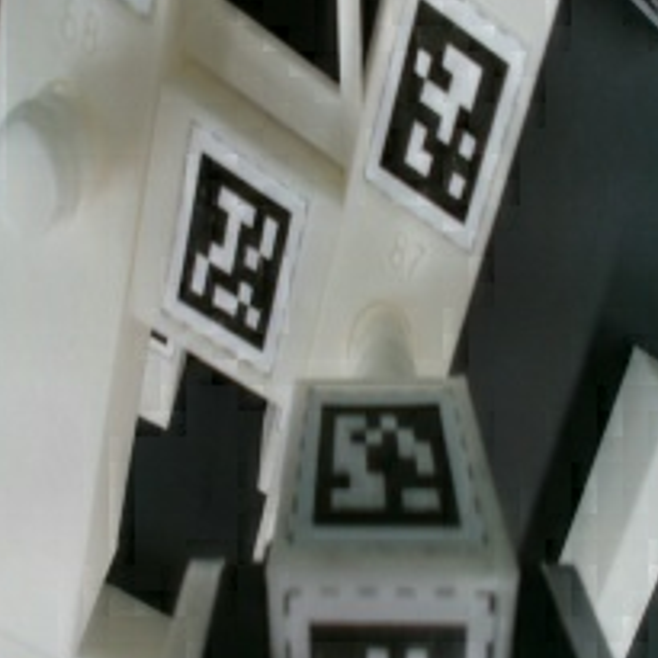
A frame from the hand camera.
Estimate the true distance between point (223, 258) and point (550, 380). Answer in metres. Number only.
0.167
How far is point (569, 142) from me, looking through this camera, in metres? Number only.
0.202
What distance is point (223, 258) from the camera at, in metres? Number only.
0.111
Compute the depth of point (550, 380) in camera coordinates. Answer in metres. Number only.
0.223
Please tell me the depth of point (345, 36) as seen from the camera. Answer in metres. Number only.
0.109
camera to point (476, 332) distance pls
Answer in metres. Number only.
0.220
What distance separates point (226, 444) from the camera, in metres? Number only.
0.235
